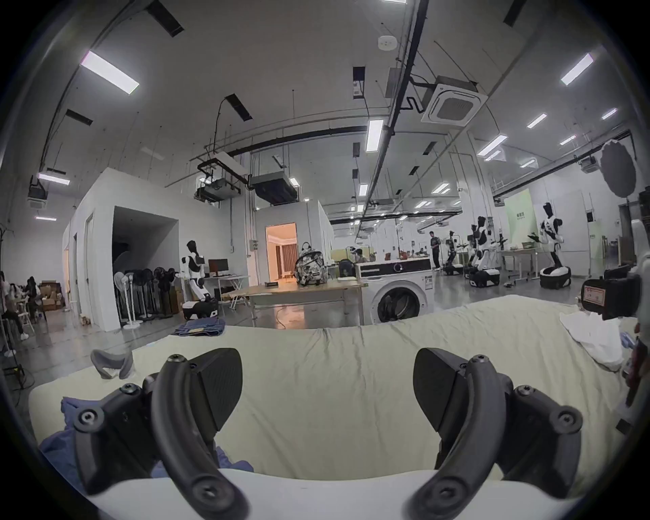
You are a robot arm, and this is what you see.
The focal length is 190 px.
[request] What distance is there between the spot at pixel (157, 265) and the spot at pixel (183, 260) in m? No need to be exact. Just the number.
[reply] 2.2
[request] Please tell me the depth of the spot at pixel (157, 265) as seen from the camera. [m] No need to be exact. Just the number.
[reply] 4.0
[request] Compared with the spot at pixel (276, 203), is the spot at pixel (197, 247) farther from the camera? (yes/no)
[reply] no
